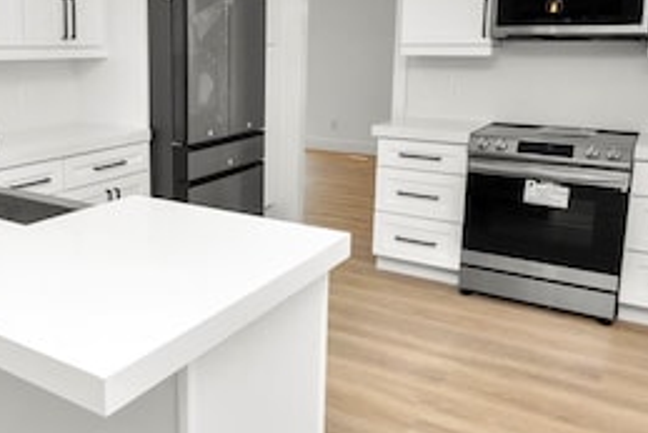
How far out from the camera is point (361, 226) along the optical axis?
5508 millimetres

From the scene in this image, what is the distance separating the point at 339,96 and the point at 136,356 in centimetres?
797

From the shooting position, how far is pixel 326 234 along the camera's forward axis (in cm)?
175

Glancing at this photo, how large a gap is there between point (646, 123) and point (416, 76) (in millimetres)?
1267

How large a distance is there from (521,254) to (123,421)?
2866 mm

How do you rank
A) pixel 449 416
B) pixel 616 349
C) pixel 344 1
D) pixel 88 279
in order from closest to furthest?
1. pixel 88 279
2. pixel 449 416
3. pixel 616 349
4. pixel 344 1

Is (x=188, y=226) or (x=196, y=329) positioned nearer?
(x=196, y=329)

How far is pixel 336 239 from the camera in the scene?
175 centimetres

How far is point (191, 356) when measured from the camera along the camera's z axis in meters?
1.16

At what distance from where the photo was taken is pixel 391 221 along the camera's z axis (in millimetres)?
4256

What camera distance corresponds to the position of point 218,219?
72.6 inches

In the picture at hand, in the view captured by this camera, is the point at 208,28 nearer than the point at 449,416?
No

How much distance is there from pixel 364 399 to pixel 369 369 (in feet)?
0.86

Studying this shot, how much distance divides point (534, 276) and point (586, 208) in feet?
1.44

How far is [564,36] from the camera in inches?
152

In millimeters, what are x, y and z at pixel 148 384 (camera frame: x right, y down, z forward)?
(-278, 259, 1052)

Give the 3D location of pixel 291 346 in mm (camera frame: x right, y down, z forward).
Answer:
(-95, 307, 1694)

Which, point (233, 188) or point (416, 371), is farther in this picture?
point (233, 188)

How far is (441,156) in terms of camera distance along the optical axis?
404cm

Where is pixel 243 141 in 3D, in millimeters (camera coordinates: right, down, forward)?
(-539, -487, 4358)

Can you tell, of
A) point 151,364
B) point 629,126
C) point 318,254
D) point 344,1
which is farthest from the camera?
point 344,1

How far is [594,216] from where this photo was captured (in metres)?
3.69

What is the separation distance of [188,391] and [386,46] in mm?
7465
